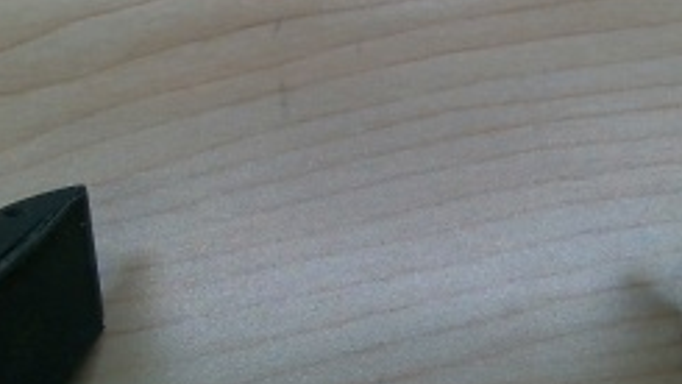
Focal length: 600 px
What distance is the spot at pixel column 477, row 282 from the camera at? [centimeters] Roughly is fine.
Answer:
Maybe 10 centimeters.
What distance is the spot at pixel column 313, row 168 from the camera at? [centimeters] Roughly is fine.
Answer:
Maybe 11 centimeters.
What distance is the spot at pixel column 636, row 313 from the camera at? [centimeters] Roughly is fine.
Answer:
Maybe 10 centimeters.
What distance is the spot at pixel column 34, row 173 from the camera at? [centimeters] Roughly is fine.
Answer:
Maybe 11 centimeters.
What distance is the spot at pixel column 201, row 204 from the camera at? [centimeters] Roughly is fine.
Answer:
Maybe 10 centimeters.
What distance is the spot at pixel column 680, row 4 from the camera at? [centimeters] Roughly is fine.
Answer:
Maybe 12 centimeters.
